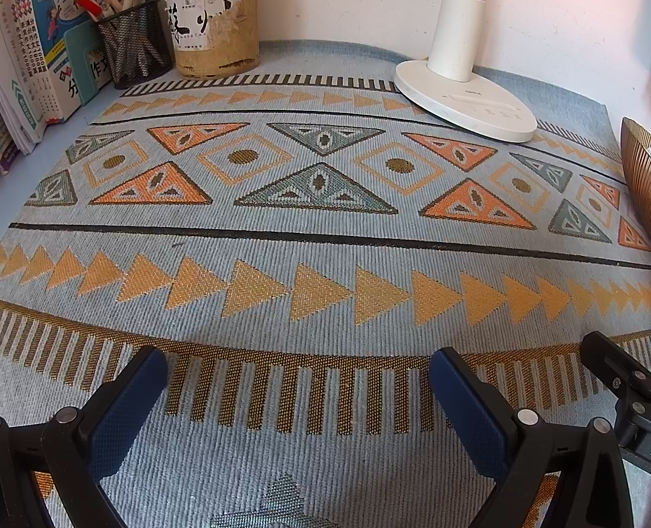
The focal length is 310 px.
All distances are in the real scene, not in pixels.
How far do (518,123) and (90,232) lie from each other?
13.59 inches

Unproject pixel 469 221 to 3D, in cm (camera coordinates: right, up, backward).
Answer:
(8.4, 2.4, -16.6)

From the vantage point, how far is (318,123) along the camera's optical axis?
21.3 cm

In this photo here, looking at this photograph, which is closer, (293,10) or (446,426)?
(446,426)

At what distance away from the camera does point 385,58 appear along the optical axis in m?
0.321

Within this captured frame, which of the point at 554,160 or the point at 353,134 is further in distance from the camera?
the point at 554,160

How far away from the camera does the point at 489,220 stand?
6.63 inches

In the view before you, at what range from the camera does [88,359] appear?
0.101 meters

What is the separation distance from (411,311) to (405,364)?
2.5 centimetres

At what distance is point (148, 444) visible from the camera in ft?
0.284

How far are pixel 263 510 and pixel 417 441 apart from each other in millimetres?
59

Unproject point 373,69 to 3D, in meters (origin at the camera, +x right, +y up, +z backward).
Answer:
(0.058, 0.217, -0.297)

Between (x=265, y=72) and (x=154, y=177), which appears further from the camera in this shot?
(x=265, y=72)

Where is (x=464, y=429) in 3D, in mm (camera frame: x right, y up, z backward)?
(44, -51, -80)

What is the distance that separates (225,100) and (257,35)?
10.6 centimetres

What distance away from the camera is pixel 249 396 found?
10.4cm

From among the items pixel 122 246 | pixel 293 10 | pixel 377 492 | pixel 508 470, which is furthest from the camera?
pixel 293 10

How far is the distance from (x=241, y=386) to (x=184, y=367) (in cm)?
2.4

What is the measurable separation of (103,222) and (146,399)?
11.6cm

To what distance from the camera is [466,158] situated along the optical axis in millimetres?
205

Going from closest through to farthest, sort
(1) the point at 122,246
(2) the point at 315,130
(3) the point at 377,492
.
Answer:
(3) the point at 377,492 < (1) the point at 122,246 < (2) the point at 315,130

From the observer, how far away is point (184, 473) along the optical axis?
8.3cm

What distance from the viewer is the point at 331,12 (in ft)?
0.911
